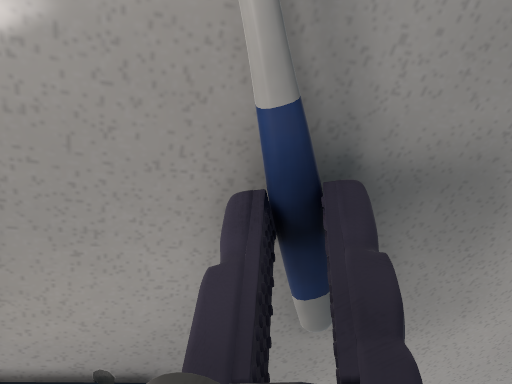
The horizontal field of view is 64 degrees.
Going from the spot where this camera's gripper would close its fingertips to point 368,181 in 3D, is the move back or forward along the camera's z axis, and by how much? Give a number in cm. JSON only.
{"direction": "forward", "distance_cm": 2.6}

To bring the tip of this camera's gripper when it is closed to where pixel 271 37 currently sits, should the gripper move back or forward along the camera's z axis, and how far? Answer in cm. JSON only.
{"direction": "back", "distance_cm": 3.4}

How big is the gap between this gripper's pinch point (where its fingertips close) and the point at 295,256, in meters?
0.016

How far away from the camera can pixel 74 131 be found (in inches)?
4.60

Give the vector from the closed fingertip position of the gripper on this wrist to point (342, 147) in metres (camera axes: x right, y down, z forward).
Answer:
(0.023, -0.019, 0.015)

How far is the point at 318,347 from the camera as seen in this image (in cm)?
20.3

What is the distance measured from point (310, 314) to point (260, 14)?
9.9 cm

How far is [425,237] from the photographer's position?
16.7cm

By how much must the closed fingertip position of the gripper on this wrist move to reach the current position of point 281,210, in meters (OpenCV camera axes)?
(0.002, 0.000, -0.008)

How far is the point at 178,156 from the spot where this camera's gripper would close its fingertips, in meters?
0.034

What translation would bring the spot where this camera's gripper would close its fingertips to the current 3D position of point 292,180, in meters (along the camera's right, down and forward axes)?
(0.004, -0.008, -0.015)

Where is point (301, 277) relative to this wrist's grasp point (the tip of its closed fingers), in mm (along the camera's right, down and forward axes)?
(9, 22, 8)

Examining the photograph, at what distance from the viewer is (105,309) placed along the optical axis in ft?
0.535

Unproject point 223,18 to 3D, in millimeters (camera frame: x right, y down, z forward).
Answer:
(-8, -44, 105)

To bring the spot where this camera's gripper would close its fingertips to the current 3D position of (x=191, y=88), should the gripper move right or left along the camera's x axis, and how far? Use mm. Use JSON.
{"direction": "left", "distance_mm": 23}

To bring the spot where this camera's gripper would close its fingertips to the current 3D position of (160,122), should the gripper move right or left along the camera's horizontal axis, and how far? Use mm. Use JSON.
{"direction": "left", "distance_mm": 33}

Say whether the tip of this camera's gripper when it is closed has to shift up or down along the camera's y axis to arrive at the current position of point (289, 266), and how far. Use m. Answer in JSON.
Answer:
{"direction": "down", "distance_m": 0.018}

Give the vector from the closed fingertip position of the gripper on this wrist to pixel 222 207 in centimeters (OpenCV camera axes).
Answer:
(-1.7, 0.0, 2.3)
